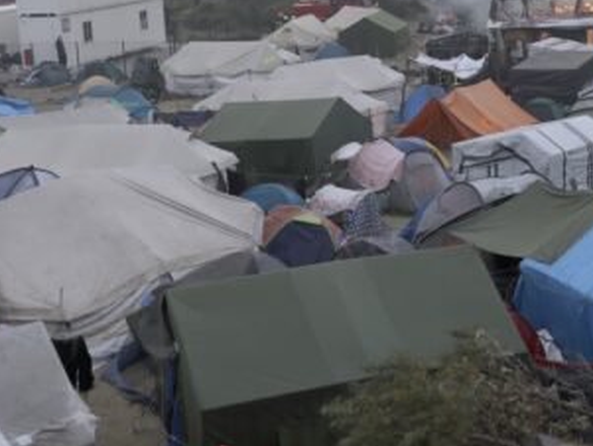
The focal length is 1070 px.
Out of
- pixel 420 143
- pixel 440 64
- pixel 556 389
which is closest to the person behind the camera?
pixel 556 389

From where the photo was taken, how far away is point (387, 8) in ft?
176

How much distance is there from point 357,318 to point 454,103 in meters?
12.9

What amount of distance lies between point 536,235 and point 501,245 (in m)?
0.40

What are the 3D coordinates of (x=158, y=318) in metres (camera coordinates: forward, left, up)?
(9.35, 1.15, -0.80)

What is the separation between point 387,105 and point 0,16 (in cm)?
2472

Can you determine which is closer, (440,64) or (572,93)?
(572,93)

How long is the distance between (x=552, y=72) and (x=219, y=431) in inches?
749

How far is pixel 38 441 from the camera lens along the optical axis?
729 centimetres

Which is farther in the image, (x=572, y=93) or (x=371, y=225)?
(x=572, y=93)

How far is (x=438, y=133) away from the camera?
69.4ft

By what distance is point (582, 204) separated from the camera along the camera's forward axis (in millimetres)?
11719

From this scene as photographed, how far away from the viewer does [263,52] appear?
35.3 metres

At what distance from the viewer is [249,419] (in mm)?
8373

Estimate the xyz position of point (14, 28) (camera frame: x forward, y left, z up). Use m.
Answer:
(45.67, 11.58, 8.07)

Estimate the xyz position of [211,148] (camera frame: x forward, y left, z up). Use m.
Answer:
(18.54, 1.43, 1.27)

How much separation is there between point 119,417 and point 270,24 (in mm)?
45591

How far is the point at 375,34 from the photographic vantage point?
4165 cm

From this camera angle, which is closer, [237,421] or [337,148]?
[237,421]

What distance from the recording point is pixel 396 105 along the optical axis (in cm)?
2774

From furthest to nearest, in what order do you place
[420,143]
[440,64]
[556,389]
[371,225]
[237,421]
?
[440,64], [420,143], [371,225], [237,421], [556,389]

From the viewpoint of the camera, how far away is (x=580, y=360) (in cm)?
1000

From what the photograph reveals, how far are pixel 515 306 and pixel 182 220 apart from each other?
4421mm
